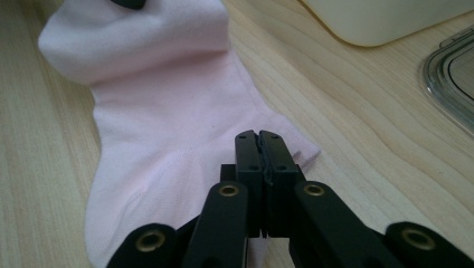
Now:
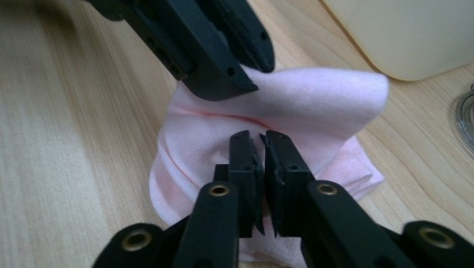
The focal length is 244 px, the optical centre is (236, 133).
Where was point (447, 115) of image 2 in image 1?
[415, 75]
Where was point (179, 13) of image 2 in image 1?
moved
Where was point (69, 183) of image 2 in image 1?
[49, 162]
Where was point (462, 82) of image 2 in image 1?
[432, 42]
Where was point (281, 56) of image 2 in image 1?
[244, 38]
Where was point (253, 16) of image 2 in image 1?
moved
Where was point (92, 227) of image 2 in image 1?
[67, 196]
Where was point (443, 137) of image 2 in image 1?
[410, 96]
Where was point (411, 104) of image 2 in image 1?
[377, 68]
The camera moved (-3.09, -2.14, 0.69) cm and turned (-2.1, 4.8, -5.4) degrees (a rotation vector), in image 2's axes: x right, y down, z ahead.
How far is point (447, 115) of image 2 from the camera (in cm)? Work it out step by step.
Same point in image 1: (415, 75)
Lens distortion: small
Corrected for the turn = (415, 75) rotated by (2.1, -4.8, 5.4) degrees = (391, 84)
Parallax in x = 391 - 447 = -56 px
Pixels from centre = 391 - 236 = 155 px
Depth = (focal length * move right - pixels from centre * move ahead) / parallax = (244 * (-3.09) - 155 * 0.69) / (-56) = (-753.96 - 106.95) / (-56) = -860.91 / (-56) = 15.4 cm
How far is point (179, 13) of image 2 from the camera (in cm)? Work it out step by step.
Same point in image 1: it moved, so can't triangulate
Depth by eye ≈ 6.3 cm
